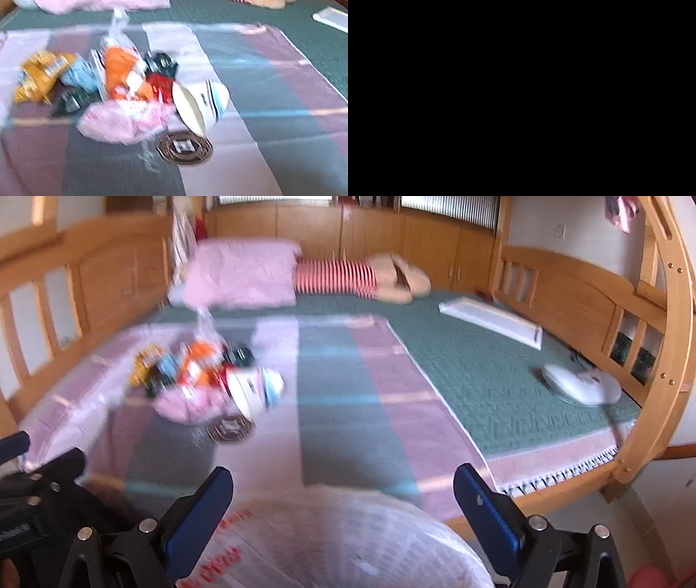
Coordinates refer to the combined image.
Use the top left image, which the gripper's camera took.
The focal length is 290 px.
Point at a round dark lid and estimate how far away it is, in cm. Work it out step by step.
Position in the image: (184, 148)
Opposite edges: (155, 148), (212, 148)
Apparent size = 212 - 155 = 57 px
Physical size ≈ 8.4 cm
Distance from the camera = focal length * physical size / apparent size = 290 * 8.4 / 57 = 42.7 cm
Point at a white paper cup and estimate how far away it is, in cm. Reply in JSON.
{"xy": [200, 106], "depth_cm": 43.0}
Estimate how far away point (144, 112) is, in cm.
40.5
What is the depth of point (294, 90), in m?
0.56
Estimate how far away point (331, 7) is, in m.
1.27
